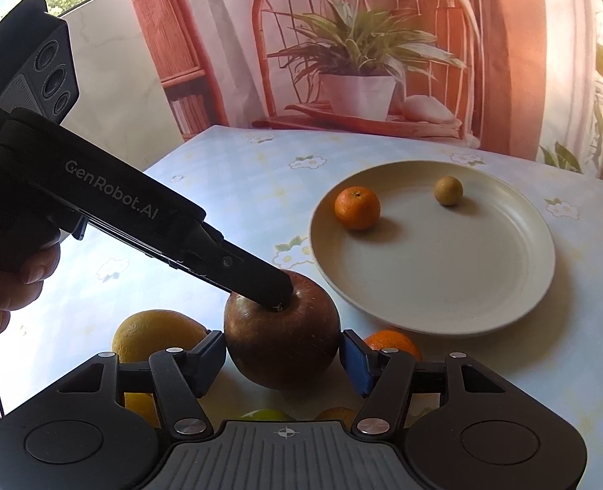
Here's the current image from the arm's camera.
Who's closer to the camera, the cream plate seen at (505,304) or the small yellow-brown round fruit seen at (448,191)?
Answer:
Measured from the camera, the closer of the cream plate seen at (505,304) and the small yellow-brown round fruit seen at (448,191) is the cream plate.
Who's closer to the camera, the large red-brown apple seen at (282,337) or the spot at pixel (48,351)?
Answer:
Measured from the camera, the closer of the large red-brown apple seen at (282,337) and the spot at pixel (48,351) is the large red-brown apple seen at (282,337).
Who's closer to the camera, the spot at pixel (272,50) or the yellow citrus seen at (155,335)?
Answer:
Measured from the camera, the closer of the spot at pixel (272,50) and the yellow citrus seen at (155,335) is the yellow citrus seen at (155,335).
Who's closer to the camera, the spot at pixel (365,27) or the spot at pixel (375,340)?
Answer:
Measured from the camera, the closer of the spot at pixel (365,27) and the spot at pixel (375,340) is the spot at pixel (375,340).
